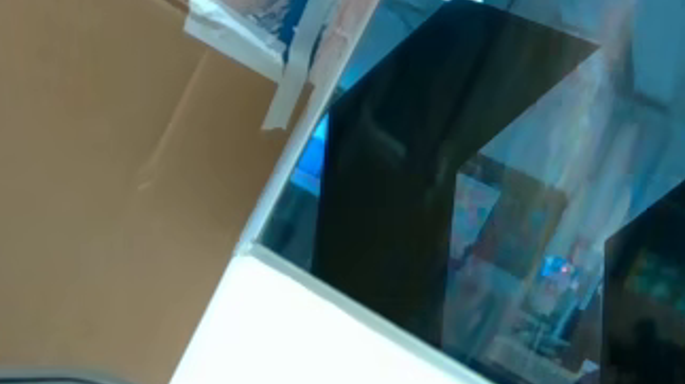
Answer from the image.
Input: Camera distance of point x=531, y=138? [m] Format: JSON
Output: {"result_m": 0.842}
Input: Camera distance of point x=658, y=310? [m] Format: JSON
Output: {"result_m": 0.754}
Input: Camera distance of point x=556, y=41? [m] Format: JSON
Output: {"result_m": 0.847}
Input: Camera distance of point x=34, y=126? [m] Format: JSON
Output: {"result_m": 0.603}
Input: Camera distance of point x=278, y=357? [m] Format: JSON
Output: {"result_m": 0.911}
